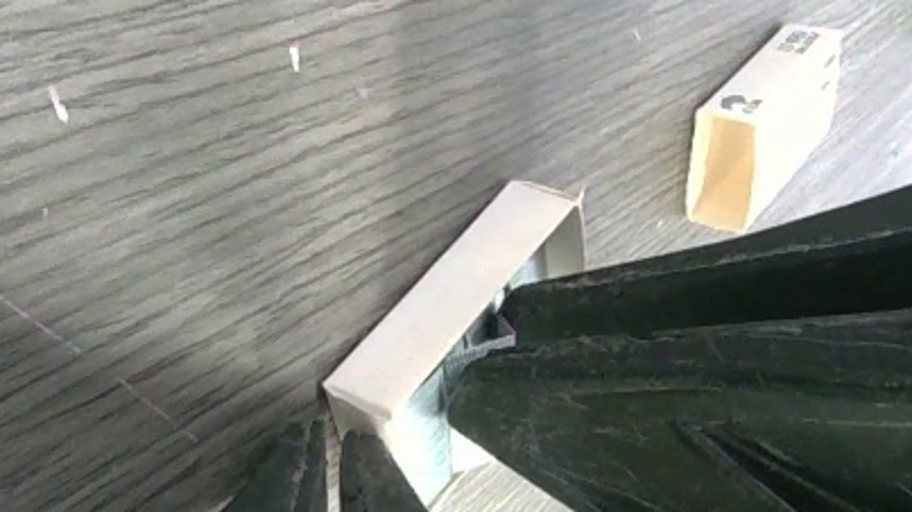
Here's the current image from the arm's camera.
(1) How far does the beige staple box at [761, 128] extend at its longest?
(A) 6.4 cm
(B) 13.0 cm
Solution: A
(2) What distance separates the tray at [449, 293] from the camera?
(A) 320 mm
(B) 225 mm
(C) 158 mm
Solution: C
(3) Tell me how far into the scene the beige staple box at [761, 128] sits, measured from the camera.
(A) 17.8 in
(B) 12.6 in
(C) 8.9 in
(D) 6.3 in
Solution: C
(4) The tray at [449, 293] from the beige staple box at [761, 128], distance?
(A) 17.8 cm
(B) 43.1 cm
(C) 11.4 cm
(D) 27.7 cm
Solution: C
